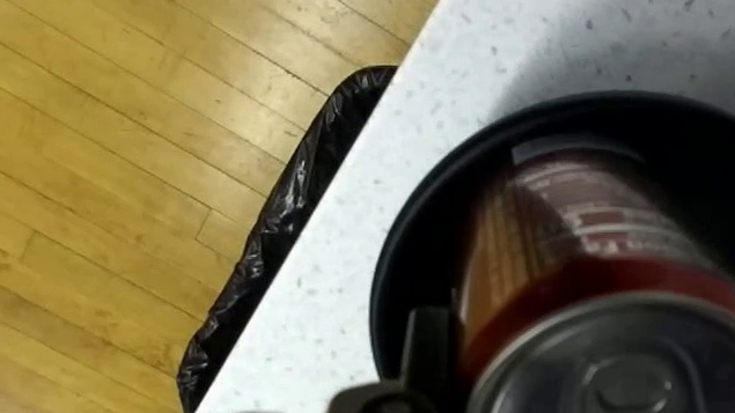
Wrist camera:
Range to the surface at (514, 174)? No need to be exact. Answer: 20 cm
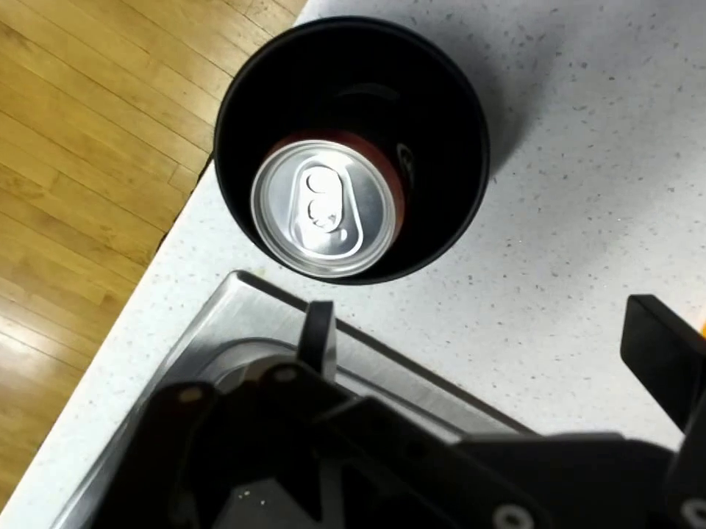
Range to the surface at (648, 64)? No need to be exact. Answer: 26 cm
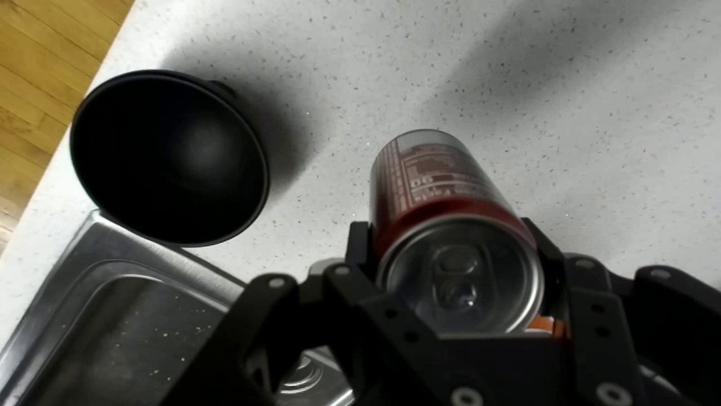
Range to the surface at (96, 241)? No need to be exact. Answer: 36 cm
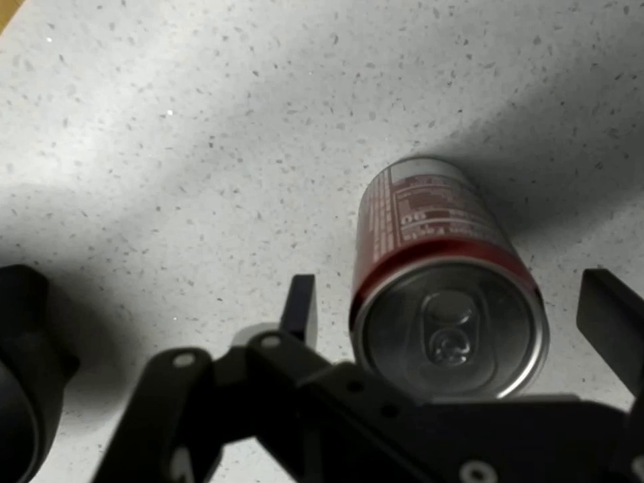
Range to the surface at (21, 423)? No need to be exact. Answer: 25 cm
